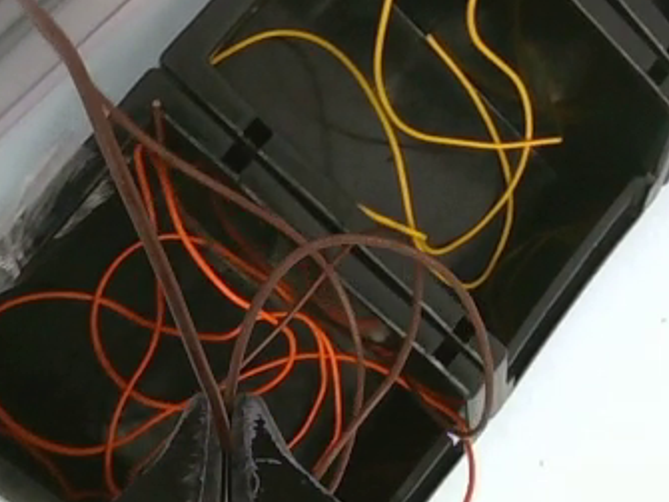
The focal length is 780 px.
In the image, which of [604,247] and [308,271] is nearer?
[308,271]

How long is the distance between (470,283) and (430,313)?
3.77 inches

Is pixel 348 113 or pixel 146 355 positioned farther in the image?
pixel 348 113

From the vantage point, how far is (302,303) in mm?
287

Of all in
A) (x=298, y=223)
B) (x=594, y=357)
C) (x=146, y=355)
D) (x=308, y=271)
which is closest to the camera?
(x=298, y=223)

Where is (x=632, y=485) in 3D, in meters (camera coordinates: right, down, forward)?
(0.137, 0.109, 0.371)

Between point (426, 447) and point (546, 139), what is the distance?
5.56 inches

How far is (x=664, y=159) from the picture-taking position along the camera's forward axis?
0.31m

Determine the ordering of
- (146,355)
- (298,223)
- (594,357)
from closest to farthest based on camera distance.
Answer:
(298,223) < (146,355) < (594,357)

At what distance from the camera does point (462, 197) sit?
342 millimetres

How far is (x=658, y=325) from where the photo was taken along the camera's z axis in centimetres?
37.9

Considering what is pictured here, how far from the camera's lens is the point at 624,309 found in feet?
1.22

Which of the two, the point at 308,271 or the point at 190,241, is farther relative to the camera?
the point at 190,241

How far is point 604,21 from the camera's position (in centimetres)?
27.7

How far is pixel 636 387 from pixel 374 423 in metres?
0.14

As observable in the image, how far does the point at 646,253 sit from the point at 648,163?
7.9cm

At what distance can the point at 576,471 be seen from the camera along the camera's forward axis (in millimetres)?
360

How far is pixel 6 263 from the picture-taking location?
7.94 inches

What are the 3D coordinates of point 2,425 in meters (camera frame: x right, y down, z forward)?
(-0.108, 0.056, 0.239)

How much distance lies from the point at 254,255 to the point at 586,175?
14.7 cm

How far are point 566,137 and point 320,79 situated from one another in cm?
10.2

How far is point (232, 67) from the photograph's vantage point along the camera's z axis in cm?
30.9

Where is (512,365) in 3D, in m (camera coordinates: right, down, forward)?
(0.067, 0.044, 0.305)
